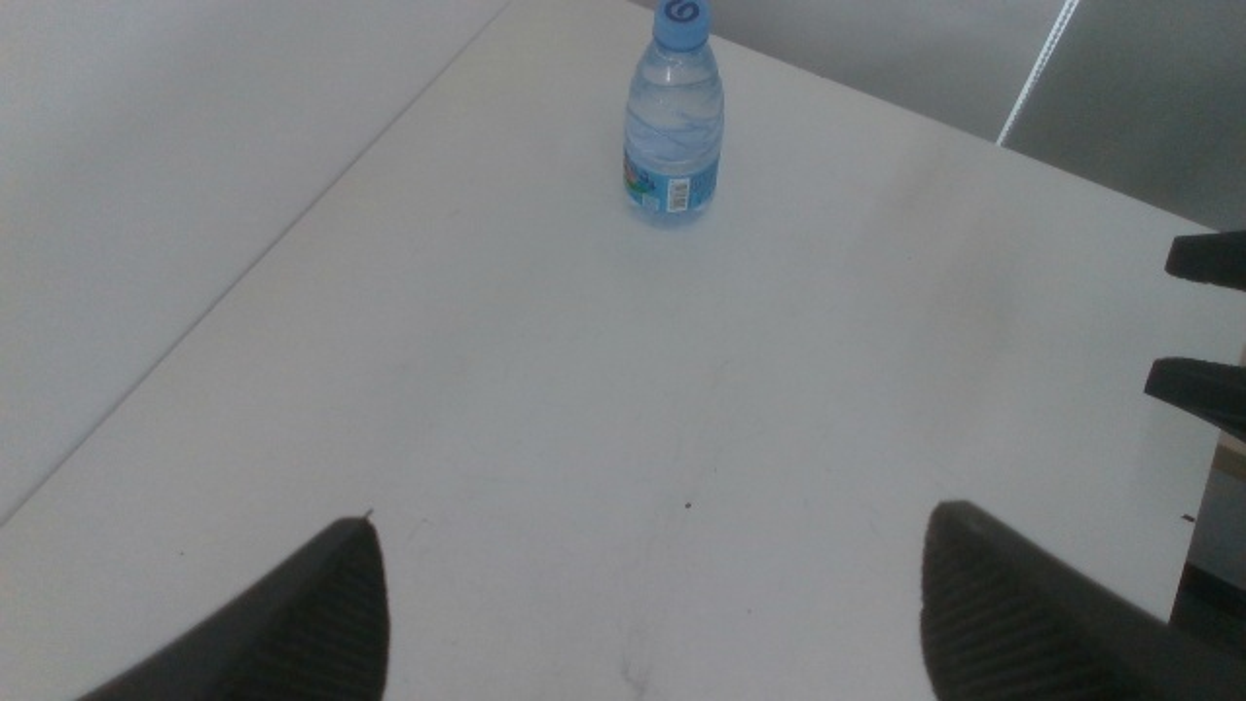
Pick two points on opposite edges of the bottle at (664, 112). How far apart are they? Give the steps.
True size ≈ 5.9 cm
Edges: (627, 112), (723, 112)
Size in pixels = 723 - 627 = 96 px
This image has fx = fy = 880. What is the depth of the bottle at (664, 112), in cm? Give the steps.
Distance from the camera = focal length * true size / size in pixels = 880 * 5.9 / 96 = 54.1 cm
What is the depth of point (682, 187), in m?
0.584
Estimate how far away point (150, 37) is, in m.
0.469
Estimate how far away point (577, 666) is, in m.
0.482
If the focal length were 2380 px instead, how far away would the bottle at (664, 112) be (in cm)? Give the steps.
Distance from the camera = focal length * true size / size in pixels = 2380 * 5.9 / 96 = 146.3 cm
